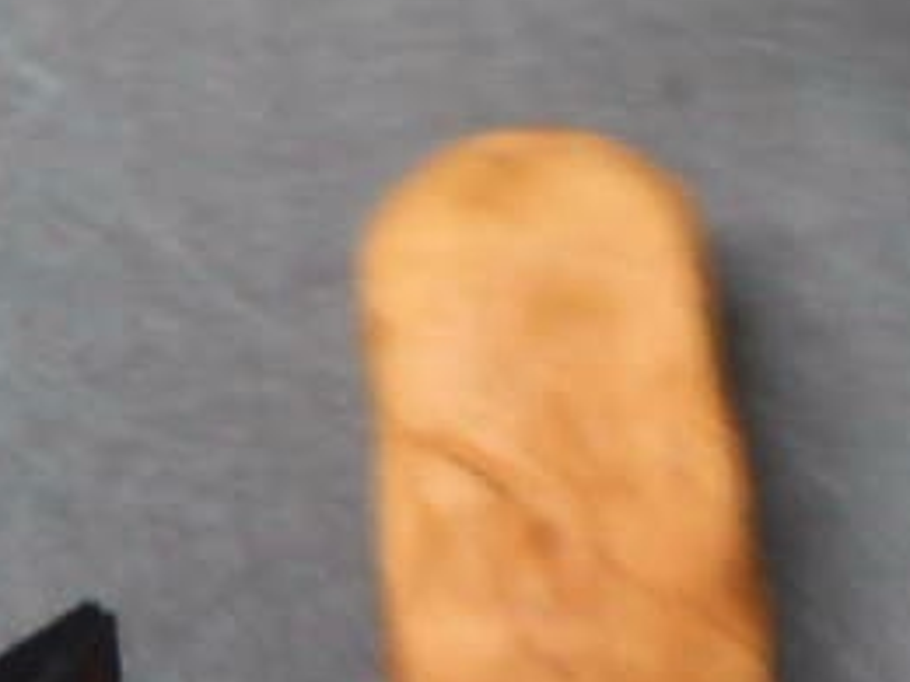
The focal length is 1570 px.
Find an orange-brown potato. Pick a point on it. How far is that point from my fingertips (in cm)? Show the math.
Where the fingertips would meet: pixel (555, 652), depth ≈ 12.3 cm
Orange-brown potato: pixel (572, 578), depth ≈ 19.3 cm
Ahead = object depth − fingertip depth = 19.3 − 12.3 = 7.0 cm
Right of the fingertips ≈ 0.3 cm
Down from the fingertips ≈ 0.8 cm
Total distance = √(ahead² + right² + down²) = √(7.0² + 0.3² + 0.8²) = 7.1 cm
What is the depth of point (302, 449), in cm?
23.3
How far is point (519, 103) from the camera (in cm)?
24.7
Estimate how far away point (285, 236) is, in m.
0.24
